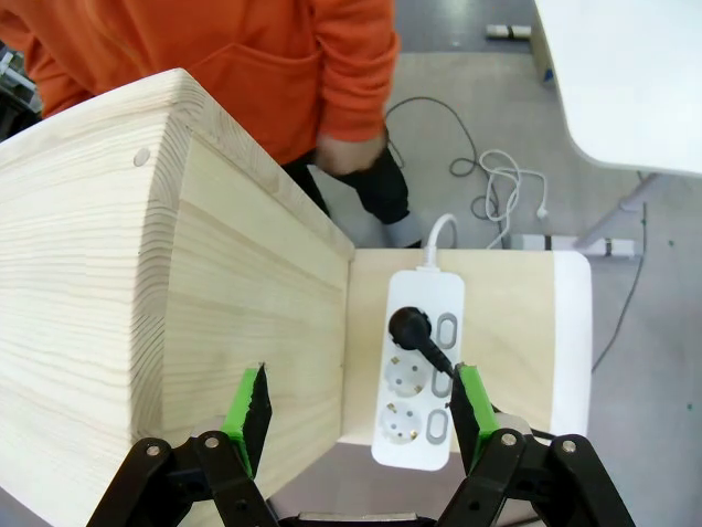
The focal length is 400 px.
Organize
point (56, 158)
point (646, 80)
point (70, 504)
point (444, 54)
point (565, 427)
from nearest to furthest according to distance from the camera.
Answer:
point (70, 504) < point (56, 158) < point (565, 427) < point (646, 80) < point (444, 54)

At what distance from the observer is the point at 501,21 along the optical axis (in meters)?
1.49

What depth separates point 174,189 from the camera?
13.9 centimetres

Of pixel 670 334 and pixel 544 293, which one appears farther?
pixel 670 334

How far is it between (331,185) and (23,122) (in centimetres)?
247.7

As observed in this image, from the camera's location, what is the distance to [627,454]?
1016 mm

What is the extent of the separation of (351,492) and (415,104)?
4.565ft

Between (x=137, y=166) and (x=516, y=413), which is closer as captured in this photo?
(x=137, y=166)

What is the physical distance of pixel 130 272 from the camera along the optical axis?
0.402ft

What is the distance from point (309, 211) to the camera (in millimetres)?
276

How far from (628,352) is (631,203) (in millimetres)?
629

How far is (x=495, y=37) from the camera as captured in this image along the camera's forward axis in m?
1.47

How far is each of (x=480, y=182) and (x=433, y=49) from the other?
0.66m

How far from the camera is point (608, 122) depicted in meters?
0.43

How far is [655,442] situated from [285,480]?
142.8 centimetres

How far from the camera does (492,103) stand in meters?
1.40

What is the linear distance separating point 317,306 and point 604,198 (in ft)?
4.46

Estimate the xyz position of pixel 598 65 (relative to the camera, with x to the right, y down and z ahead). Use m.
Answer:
(0.357, -0.288, 0.448)

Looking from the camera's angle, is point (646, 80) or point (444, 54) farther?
point (444, 54)

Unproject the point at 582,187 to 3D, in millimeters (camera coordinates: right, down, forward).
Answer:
(836, -280, 1261)

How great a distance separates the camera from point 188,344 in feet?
0.48

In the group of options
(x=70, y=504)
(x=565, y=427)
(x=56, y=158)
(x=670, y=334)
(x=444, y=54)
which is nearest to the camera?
(x=70, y=504)

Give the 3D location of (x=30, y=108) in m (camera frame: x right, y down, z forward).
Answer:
(-2.284, -1.118, 2.022)
